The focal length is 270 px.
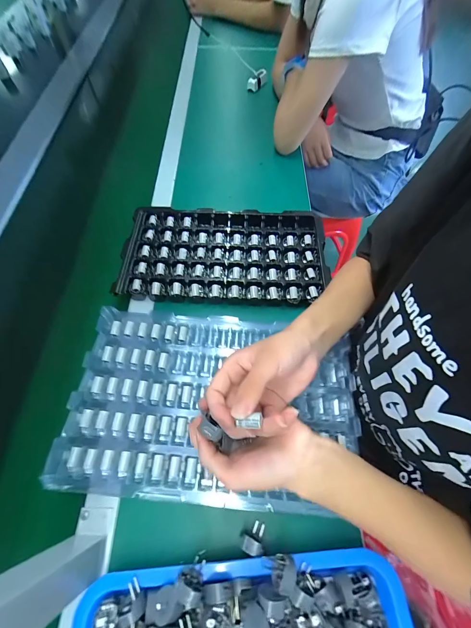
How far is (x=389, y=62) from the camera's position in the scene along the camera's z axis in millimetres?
500

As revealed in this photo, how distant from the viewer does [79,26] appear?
1648 millimetres

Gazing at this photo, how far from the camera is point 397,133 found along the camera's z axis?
0.65m

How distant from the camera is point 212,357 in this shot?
1.258 feet

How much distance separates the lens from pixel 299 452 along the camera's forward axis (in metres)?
0.25

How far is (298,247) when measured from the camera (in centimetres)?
48.5

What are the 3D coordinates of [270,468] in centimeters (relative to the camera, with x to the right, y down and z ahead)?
(3.2, 14.0, 24.3)

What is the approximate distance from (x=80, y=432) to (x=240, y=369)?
8.80 inches

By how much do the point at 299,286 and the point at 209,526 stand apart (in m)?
0.36

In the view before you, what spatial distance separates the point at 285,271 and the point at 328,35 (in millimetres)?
385

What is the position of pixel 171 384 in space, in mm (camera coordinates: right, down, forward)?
(-86, 95, 361)

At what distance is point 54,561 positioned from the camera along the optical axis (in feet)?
0.80

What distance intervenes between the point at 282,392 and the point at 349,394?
0.13 meters

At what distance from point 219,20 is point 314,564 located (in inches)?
48.30

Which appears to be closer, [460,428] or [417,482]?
[460,428]

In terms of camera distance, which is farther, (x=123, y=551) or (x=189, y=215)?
(x=189, y=215)

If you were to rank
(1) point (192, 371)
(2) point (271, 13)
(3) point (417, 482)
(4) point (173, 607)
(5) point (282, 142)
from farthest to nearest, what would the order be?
1. (2) point (271, 13)
2. (5) point (282, 142)
3. (1) point (192, 371)
4. (3) point (417, 482)
5. (4) point (173, 607)

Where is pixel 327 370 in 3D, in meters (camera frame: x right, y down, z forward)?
(0.129, 0.080, 0.376)

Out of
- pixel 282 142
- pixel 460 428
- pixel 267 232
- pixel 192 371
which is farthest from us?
pixel 282 142

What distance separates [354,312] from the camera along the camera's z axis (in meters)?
0.35

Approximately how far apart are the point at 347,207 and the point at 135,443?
0.83 metres

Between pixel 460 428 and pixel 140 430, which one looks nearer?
pixel 460 428

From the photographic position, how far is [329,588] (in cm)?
27.3
